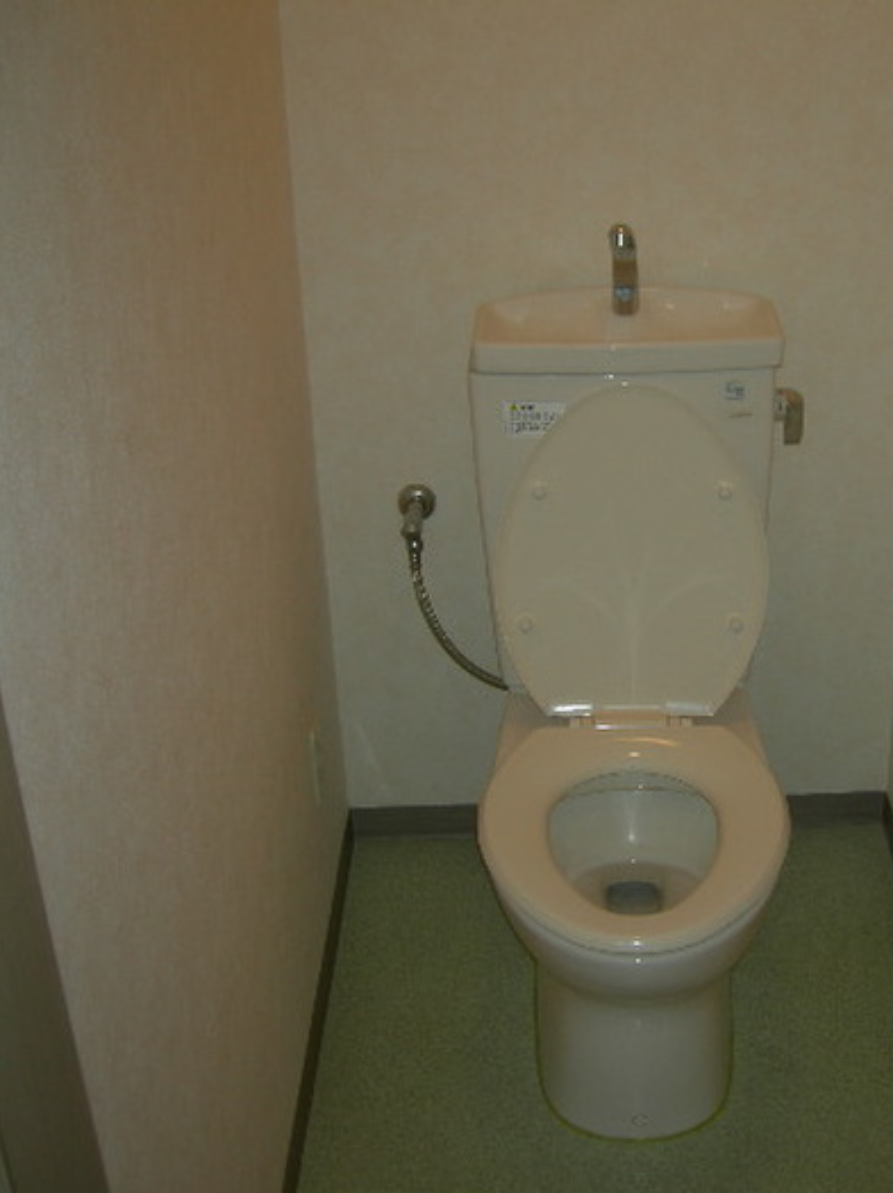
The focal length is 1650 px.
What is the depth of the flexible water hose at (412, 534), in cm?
235.7
